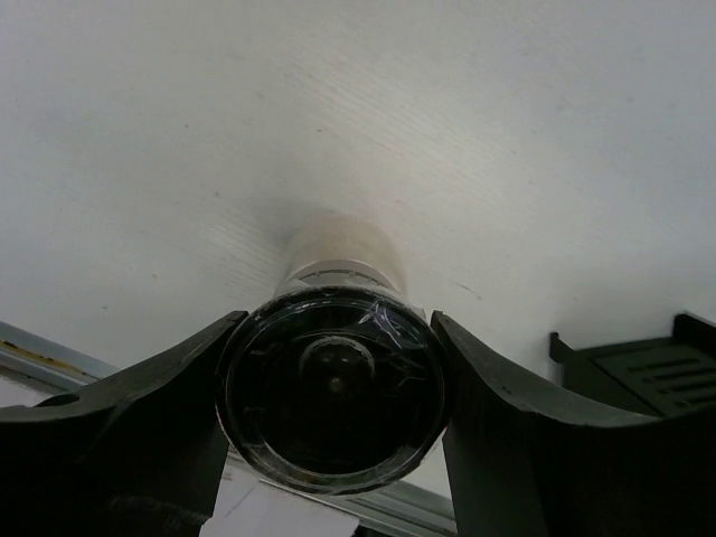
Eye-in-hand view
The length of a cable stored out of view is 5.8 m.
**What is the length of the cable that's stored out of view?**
The cable is 5.8 m long.

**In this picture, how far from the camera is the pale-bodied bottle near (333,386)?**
11.1 cm

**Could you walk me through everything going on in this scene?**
Two dark gripper fingers reach in from the bottom of the view, with a round, shiny black object between them. Just beyond it is a pale, rounded object against a whitish, lightly marked surface. A dark slotted item sits at the right edge, and a metallic strip runs along the lower left.

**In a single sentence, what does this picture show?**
It shows a close view of a dark two-fingered gripper around a round, glossy black object, over a pale surface.

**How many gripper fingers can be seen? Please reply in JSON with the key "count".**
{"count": 2}

